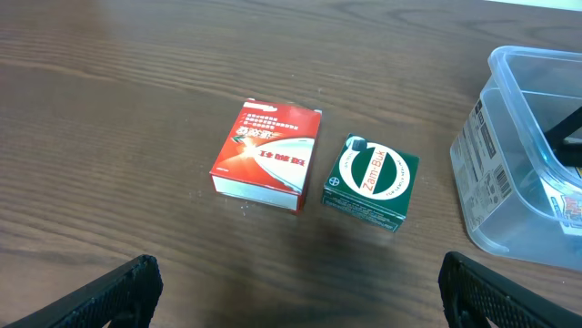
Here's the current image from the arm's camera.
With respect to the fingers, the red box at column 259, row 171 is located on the left.
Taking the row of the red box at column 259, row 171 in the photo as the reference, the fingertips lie below it.
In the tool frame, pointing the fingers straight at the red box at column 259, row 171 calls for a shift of 25 mm to the left and 31 mm down.
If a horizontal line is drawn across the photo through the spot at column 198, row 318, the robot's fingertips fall above it.
